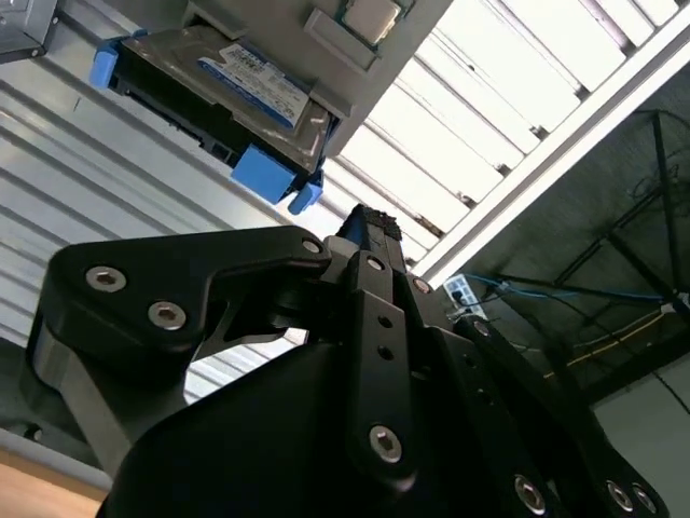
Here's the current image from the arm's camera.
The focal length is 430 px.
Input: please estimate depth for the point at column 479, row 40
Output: The camera is 314 mm from the point at column 479, row 40.
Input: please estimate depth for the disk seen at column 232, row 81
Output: The camera is 228 mm from the disk seen at column 232, row 81.
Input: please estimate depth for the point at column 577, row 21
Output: The camera is 305 mm from the point at column 577, row 21.
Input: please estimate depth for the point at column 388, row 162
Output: The camera is 367 mm from the point at column 388, row 162.
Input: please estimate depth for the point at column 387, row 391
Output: The camera is 74 mm from the point at column 387, row 391.
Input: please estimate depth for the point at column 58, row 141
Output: The camera is 370 mm from the point at column 58, row 141.
